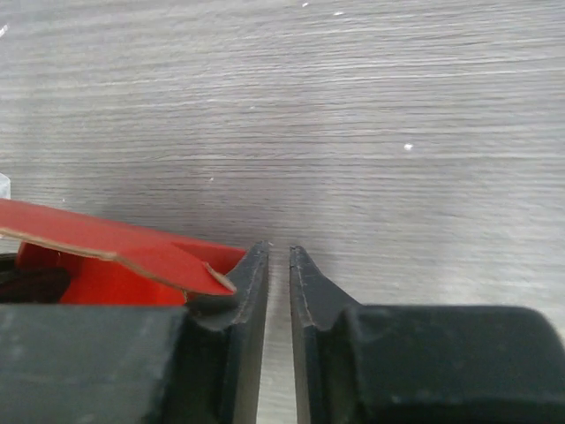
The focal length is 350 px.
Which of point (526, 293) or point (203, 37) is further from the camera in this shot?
point (203, 37)

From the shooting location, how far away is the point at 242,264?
0.117 meters

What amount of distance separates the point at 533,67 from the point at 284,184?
142 mm

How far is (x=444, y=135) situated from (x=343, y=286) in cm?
9.6

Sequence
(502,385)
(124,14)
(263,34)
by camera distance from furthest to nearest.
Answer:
(124,14)
(263,34)
(502,385)

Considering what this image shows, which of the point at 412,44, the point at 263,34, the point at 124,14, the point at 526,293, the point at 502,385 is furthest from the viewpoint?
the point at 124,14

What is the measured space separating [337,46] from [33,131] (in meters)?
0.215

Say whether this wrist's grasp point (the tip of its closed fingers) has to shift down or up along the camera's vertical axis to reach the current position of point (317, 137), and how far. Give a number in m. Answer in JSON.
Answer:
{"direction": "up", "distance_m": 0.060}

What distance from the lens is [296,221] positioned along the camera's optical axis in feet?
0.632

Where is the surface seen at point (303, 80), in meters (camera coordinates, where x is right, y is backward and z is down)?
(0.011, -0.202, -0.077)

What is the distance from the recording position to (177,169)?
0.213 meters

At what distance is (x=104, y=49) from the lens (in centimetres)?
23.6

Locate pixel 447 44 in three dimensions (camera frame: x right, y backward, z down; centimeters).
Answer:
(8.9, -18.6, -9.1)

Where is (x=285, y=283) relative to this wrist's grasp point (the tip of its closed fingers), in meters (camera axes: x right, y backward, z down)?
(0.004, -0.041, 0.021)

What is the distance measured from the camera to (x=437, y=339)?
0.108 feet

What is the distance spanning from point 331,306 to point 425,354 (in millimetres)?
50

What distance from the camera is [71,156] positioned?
231 millimetres

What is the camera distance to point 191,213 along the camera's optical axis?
0.679ft

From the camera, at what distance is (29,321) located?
0.110 ft

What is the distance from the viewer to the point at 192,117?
0.705 feet

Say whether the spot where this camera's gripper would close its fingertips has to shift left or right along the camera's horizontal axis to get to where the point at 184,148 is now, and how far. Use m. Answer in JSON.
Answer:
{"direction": "left", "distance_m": 0.058}

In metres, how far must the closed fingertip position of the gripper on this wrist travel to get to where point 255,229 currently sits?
0.050

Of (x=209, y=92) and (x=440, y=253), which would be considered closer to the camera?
(x=440, y=253)

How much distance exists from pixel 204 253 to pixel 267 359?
0.222 feet

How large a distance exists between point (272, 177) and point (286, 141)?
0.022m

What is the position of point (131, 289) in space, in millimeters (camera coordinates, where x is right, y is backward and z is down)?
(-88, -198, 45)
